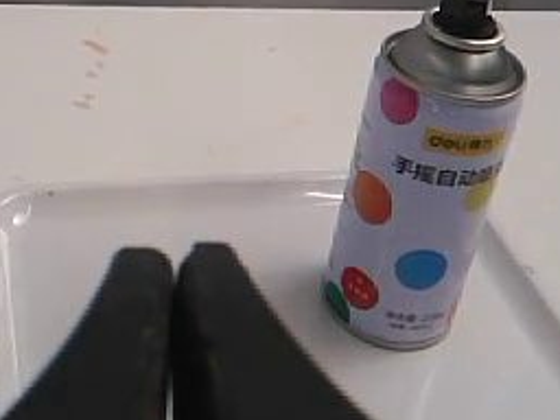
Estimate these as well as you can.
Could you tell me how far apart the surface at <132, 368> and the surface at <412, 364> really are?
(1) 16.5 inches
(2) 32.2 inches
(1)

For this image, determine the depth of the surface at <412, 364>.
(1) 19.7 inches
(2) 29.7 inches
(1)

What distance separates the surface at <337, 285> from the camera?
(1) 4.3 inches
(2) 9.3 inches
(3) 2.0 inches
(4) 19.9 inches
(4)

